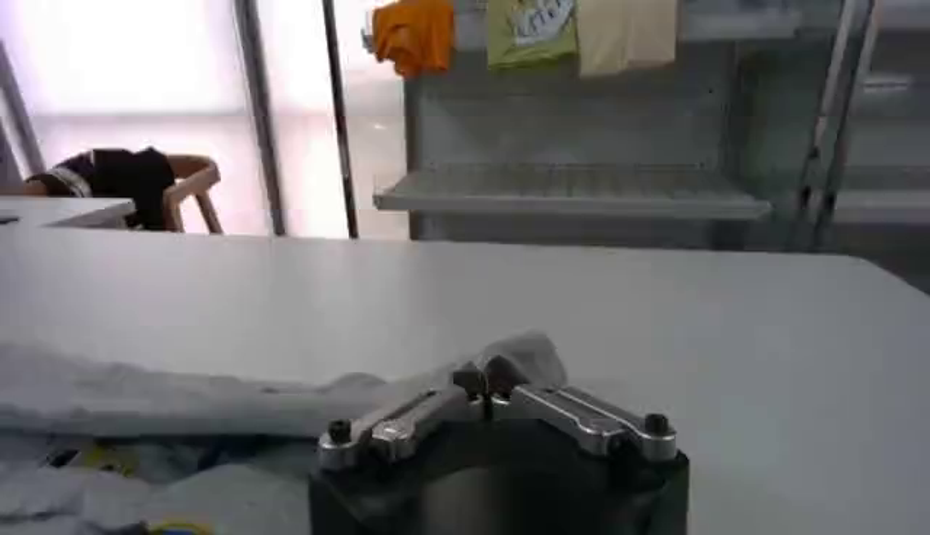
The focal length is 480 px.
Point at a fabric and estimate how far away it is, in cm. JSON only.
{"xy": [628, 28], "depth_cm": 96.7}
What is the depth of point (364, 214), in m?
1.873
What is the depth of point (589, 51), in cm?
98.2
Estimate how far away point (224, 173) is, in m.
2.018
